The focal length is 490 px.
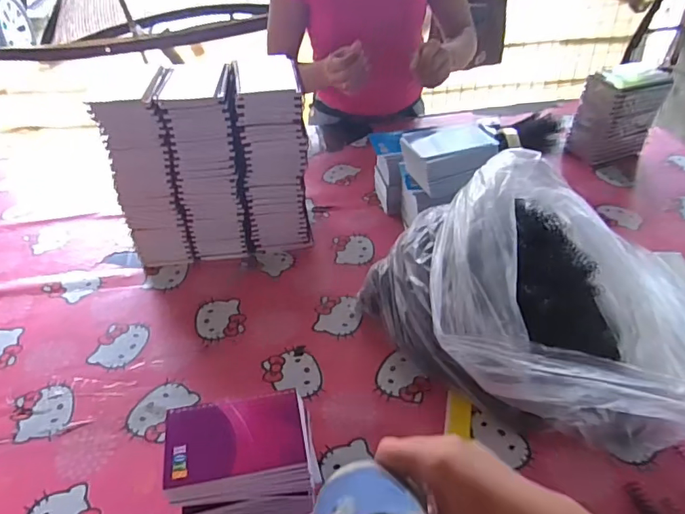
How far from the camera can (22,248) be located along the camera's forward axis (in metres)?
0.870

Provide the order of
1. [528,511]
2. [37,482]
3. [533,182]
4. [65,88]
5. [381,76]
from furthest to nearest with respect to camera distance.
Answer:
1. [65,88]
2. [381,76]
3. [533,182]
4. [37,482]
5. [528,511]

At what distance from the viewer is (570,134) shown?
3.645 ft

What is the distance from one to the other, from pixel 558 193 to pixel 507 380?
29.6 centimetres

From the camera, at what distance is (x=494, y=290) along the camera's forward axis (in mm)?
560

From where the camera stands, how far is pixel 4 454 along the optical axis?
57.9 centimetres

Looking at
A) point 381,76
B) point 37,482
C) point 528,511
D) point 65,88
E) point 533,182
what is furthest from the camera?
point 65,88

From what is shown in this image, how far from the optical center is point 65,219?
94.2 cm

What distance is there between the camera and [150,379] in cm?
65.6

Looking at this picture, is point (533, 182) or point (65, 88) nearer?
point (533, 182)

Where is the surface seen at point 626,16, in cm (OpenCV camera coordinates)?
(106.6, -90.6, 187.5)

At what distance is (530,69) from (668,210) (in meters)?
1.166

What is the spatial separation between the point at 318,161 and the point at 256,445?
2.424ft

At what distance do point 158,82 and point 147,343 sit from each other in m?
0.376

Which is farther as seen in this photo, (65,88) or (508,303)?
(65,88)

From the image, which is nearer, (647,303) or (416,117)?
(647,303)

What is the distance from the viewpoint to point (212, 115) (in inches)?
26.98

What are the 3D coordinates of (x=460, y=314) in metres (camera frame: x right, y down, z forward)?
(0.134, 0.065, 0.562)

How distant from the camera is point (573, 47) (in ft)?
6.283

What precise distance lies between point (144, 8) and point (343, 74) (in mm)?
998

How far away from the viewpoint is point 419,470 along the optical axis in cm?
34.1

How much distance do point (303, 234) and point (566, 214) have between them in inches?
16.16

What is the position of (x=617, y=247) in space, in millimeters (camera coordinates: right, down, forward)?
(350, -12, 634)
